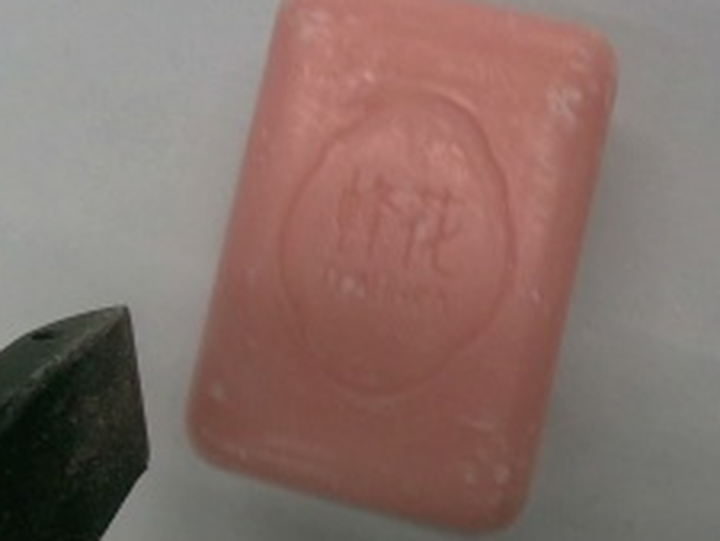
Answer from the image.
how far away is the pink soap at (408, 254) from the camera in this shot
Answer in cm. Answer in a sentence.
The pink soap at (408, 254) lies at roughly 9.7 centimetres from the camera.
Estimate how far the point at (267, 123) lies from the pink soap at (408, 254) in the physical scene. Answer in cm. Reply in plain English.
Straight-line distance, the pink soap at (408, 254) to the point at (267, 123): 2.8 centimetres.
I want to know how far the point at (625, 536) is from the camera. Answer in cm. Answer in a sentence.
From the lens, the point at (625, 536) is about 11.5 centimetres away.
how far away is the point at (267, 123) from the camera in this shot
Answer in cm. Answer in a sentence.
The point at (267, 123) appears at a camera distance of 10.2 centimetres.
